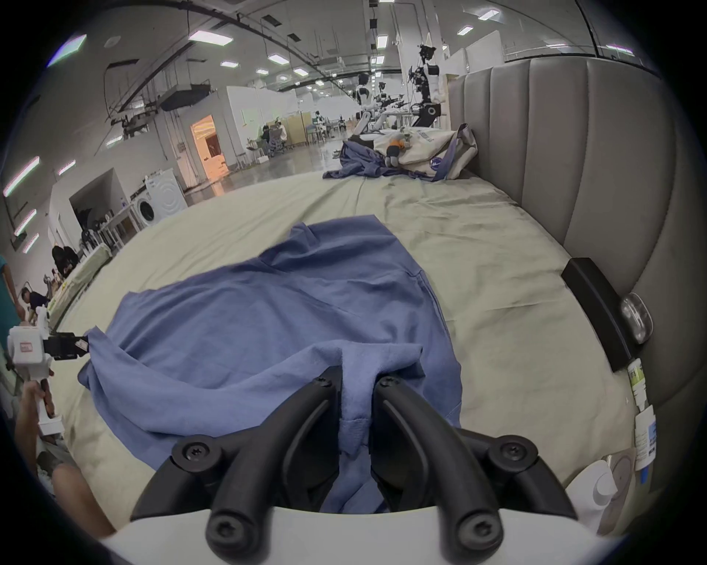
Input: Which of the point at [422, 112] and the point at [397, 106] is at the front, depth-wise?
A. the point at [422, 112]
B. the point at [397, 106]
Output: A
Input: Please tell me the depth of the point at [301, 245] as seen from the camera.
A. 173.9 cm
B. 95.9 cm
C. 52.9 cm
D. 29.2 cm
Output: D
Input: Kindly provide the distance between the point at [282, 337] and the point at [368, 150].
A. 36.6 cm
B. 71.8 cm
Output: B
